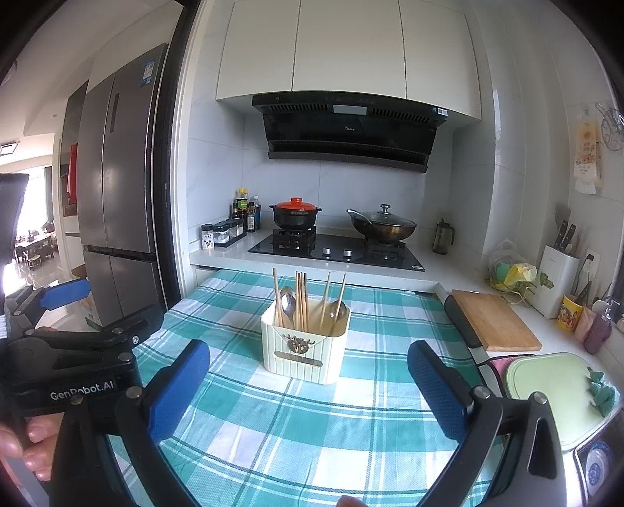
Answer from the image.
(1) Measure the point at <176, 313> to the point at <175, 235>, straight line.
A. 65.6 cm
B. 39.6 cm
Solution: B. 39.6 cm
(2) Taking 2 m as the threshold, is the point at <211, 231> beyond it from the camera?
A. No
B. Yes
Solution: A. No
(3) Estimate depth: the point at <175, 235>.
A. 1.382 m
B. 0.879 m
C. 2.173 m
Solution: B. 0.879 m
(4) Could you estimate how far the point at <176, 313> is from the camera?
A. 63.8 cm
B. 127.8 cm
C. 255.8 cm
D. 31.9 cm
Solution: A. 63.8 cm
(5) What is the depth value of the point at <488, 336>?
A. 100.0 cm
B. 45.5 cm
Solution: B. 45.5 cm
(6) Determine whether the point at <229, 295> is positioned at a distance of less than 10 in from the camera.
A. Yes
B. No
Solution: B. No
